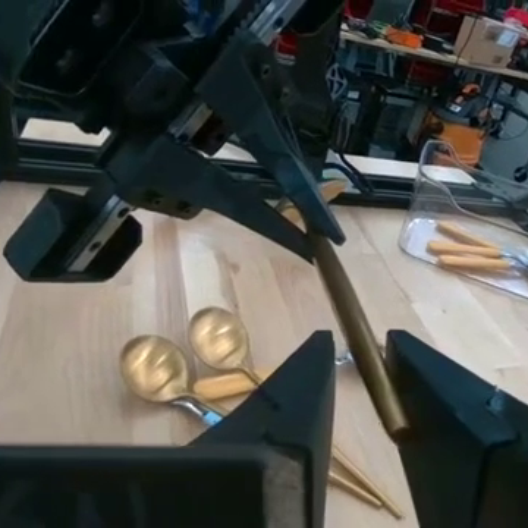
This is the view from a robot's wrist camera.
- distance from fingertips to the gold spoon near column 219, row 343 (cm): 27
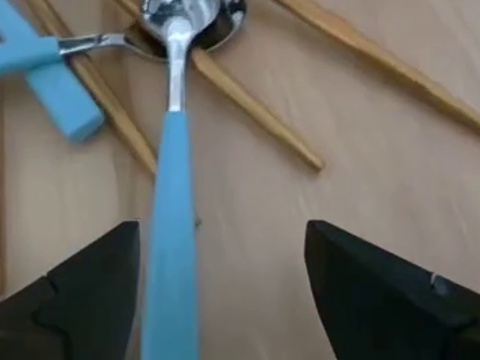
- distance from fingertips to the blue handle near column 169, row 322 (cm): 3
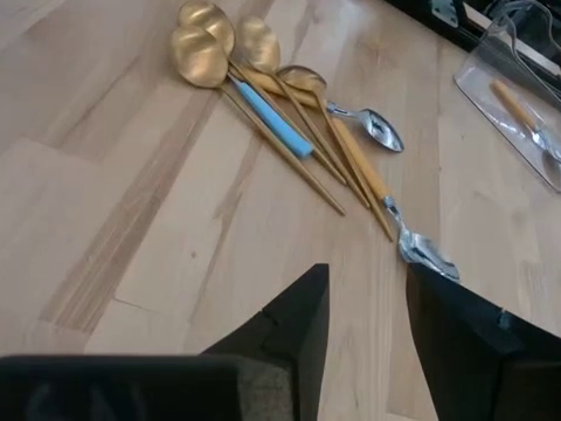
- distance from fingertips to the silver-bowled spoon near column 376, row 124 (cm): 30
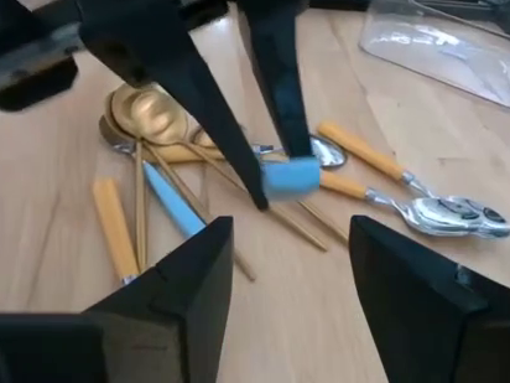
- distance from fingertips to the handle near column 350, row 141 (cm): 30
